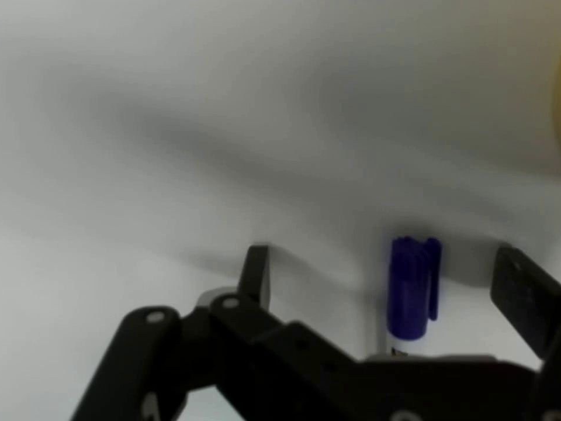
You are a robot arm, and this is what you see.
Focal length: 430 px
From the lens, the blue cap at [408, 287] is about 0.15 metres away.
